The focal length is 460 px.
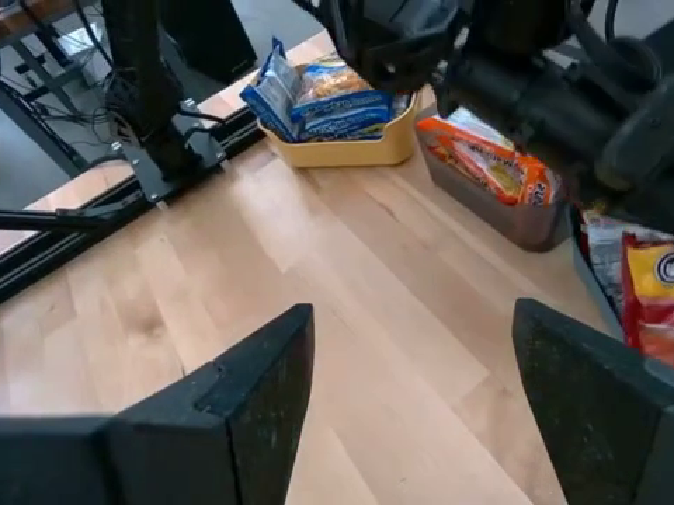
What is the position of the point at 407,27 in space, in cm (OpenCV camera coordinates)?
(4.4, -14.0, 28.2)

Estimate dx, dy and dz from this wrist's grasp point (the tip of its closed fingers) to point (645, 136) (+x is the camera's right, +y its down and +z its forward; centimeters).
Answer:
(13.1, -7.5, 10.2)

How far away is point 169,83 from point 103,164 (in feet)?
0.884

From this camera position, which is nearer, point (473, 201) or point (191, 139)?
point (473, 201)

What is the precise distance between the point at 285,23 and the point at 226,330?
261.9 cm

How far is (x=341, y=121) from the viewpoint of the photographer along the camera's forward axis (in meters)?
0.566

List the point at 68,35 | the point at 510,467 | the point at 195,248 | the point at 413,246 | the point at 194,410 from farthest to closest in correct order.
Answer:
1. the point at 68,35
2. the point at 195,248
3. the point at 413,246
4. the point at 510,467
5. the point at 194,410

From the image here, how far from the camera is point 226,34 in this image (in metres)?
2.514

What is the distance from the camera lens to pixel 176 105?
0.617 metres

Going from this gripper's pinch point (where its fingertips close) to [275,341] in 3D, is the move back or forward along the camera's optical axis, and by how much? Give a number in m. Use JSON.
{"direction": "back", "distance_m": 0.023}

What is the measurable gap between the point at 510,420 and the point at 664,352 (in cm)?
12.9

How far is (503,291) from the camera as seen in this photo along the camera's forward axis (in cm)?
43.7

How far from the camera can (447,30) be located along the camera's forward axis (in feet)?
0.898

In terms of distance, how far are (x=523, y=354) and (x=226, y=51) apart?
9.132 ft

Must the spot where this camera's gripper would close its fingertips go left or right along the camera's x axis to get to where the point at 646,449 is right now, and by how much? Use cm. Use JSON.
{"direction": "right", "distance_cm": 2.5}

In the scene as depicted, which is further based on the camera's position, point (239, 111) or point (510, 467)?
point (239, 111)

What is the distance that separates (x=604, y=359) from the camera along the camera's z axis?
0.071 m

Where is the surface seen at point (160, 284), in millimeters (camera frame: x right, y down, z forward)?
(-216, 39, 579)

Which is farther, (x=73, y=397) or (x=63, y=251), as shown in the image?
(x=63, y=251)

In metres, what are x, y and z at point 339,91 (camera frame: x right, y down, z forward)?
(0.003, -0.192, 0.548)

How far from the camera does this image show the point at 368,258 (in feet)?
1.669

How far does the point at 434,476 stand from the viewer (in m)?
0.359

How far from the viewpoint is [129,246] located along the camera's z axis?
638mm

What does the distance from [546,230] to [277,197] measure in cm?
34.1

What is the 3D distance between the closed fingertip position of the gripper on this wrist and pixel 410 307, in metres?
0.355

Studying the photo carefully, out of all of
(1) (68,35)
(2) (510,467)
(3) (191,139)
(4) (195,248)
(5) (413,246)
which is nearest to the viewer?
(2) (510,467)

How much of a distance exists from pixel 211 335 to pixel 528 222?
35.1 centimetres
